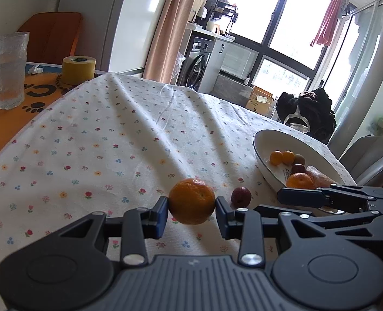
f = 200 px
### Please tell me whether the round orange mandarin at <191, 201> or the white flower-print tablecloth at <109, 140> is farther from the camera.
The white flower-print tablecloth.

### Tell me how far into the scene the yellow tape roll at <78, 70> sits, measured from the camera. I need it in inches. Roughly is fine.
~14 inches.

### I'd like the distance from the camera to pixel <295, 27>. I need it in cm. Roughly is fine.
~201 centimetres.

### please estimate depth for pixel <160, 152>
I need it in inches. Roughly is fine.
~10 inches.

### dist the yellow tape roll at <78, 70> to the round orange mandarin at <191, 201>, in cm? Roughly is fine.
~38 centimetres.

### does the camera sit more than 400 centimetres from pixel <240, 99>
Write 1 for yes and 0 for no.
0

